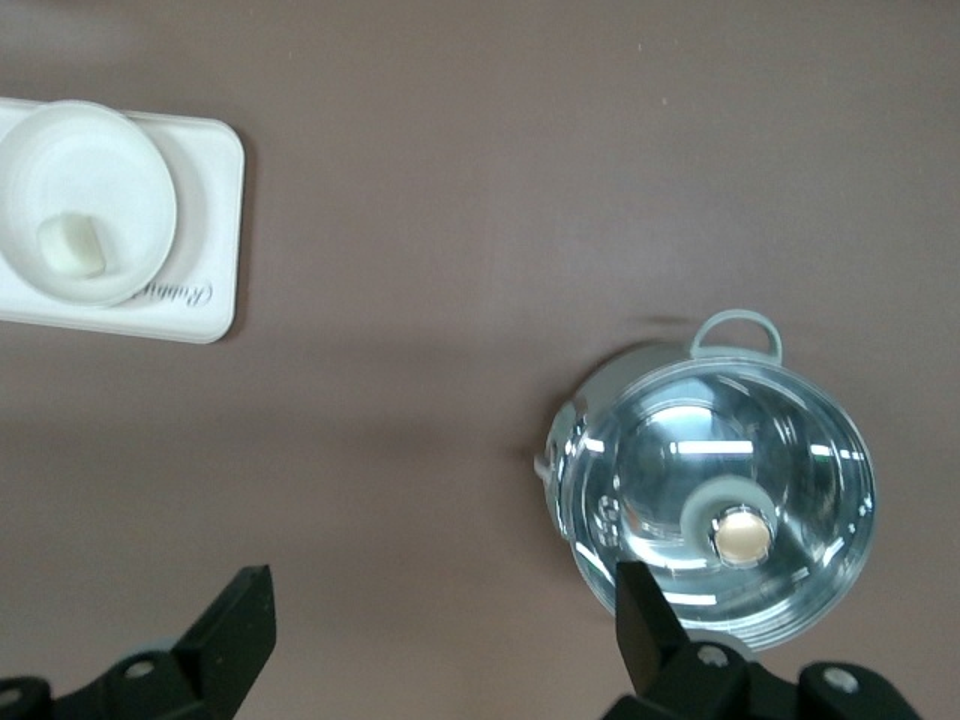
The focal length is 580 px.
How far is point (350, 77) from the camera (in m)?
0.57
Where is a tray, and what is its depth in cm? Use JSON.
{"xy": [206, 288], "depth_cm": 59.6}
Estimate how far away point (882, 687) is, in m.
0.09
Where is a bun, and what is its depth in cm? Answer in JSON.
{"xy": [74, 245], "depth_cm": 59.6}
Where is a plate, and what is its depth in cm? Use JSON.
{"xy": [108, 162], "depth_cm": 58.9}
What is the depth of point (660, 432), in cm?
52.4
